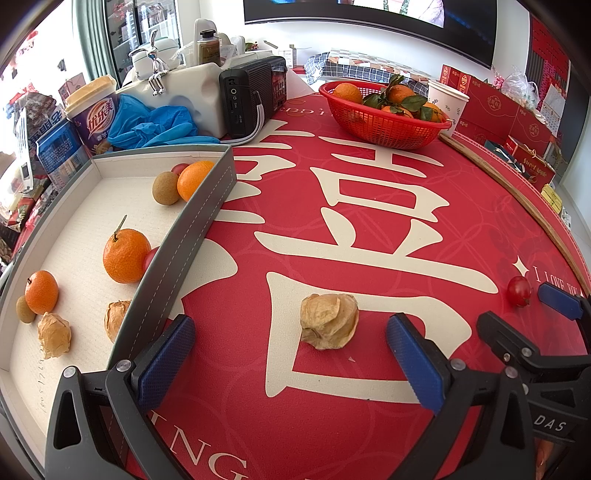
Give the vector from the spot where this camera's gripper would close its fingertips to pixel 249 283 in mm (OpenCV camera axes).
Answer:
(-23, -16, 1)

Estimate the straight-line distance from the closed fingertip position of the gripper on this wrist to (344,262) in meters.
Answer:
0.045

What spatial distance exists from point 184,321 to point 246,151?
187mm

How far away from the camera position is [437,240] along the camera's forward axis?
0.147m

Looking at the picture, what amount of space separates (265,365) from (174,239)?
82 millimetres

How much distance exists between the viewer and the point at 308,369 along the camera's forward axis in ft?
0.334

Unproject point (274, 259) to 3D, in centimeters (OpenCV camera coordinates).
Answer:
(-1.0, 0.4, 14.1)

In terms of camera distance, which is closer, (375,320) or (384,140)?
(375,320)

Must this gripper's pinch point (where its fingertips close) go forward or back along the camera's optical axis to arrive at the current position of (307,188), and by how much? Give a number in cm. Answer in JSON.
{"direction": "forward", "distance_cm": 5.1}

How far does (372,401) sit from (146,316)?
4.78 inches

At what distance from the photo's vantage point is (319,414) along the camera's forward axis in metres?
0.088

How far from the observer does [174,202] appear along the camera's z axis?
165 mm

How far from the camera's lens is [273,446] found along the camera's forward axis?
0.078 meters

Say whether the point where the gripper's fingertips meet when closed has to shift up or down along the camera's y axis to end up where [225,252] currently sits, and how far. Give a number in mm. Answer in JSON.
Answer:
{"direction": "up", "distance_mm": 35}

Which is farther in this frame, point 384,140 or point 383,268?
point 384,140

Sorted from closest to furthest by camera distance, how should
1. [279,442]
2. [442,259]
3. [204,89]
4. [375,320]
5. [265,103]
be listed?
[279,442]
[375,320]
[442,259]
[204,89]
[265,103]

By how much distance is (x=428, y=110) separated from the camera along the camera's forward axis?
19.0 cm

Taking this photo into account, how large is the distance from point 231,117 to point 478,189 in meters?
0.296

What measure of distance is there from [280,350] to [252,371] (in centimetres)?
1.8

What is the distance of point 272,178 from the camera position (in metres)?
0.190

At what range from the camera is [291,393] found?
0.095 meters

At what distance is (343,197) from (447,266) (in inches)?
3.79

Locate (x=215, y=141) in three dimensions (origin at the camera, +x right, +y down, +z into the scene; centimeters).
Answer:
(-7.8, -11.7, 21.0)

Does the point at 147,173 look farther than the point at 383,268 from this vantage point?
Yes

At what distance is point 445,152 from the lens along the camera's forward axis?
0.773 ft

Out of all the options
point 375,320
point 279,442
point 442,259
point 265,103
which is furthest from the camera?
point 265,103

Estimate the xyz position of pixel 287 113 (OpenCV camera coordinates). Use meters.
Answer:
(-0.003, -0.205, 0.291)
